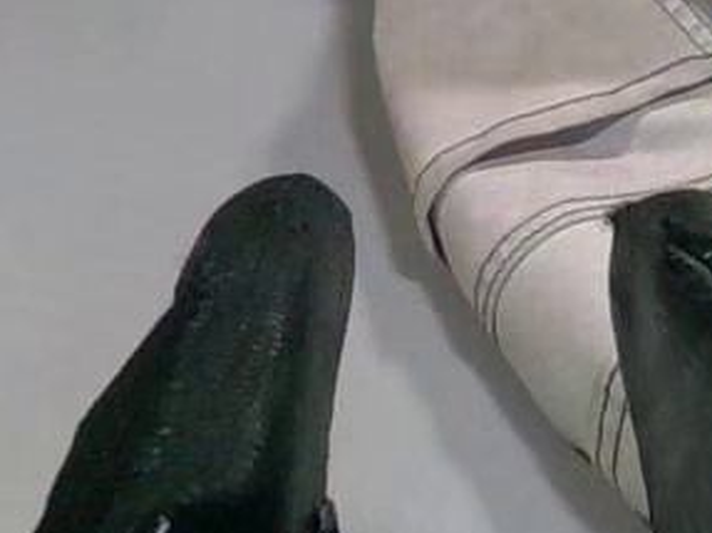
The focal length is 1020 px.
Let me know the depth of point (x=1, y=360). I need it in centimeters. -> 29.4
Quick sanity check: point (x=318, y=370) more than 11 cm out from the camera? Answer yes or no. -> No
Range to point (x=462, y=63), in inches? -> 12.0
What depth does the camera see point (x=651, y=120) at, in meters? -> 0.271
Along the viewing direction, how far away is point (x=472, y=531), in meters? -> 0.229
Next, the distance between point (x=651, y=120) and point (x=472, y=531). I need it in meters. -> 0.121
